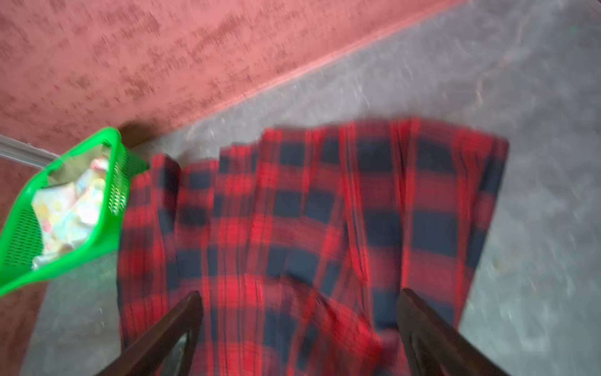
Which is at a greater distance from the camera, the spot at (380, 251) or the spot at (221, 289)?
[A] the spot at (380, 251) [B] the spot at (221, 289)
B

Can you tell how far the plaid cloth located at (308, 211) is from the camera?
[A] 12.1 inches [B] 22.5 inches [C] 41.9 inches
A

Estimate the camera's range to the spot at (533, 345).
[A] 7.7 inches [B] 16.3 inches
A

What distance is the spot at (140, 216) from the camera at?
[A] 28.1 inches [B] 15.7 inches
B

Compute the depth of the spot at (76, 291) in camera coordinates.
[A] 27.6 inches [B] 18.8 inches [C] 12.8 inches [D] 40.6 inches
B

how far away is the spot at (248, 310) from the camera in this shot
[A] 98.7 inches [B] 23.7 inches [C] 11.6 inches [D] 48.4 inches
C

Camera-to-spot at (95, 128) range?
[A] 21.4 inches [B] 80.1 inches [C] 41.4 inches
A

